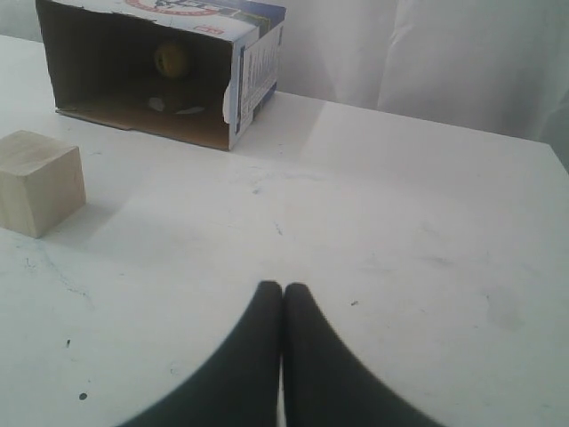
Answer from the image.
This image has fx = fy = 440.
The breadth of the yellow tennis ball located at (170, 59) is about 50 millimetres.
The depth of the yellow tennis ball located at (170, 59) is 673 millimetres.
